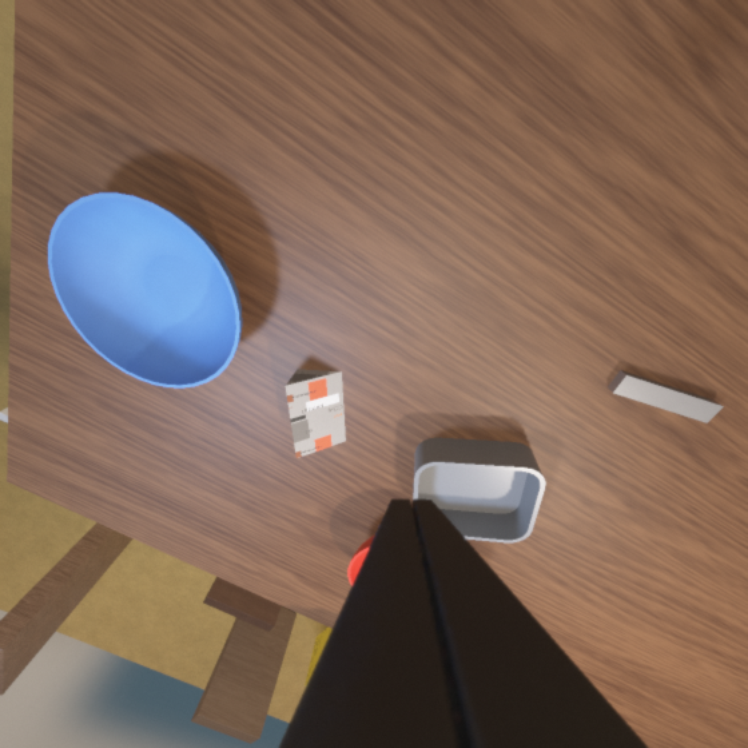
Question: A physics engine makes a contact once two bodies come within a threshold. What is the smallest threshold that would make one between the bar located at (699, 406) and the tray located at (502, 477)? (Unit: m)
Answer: 0.092

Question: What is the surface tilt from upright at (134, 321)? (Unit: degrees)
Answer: 53

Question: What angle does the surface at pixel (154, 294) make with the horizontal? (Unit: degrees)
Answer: 0

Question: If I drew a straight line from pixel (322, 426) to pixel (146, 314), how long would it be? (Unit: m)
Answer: 0.200

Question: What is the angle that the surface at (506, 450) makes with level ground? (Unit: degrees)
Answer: 90

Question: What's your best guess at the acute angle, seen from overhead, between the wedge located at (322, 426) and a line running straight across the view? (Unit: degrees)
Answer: 90

